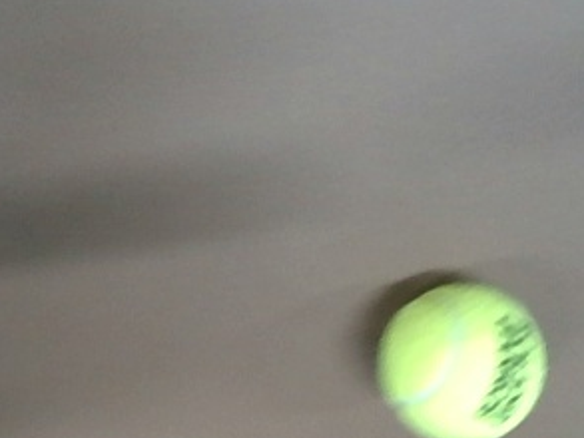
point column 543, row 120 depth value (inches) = 13
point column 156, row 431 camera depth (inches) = 15
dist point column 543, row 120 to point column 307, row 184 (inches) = 4
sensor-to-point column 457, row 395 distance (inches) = 13
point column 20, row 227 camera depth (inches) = 13
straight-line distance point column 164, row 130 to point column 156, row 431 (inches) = 6
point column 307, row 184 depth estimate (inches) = 13
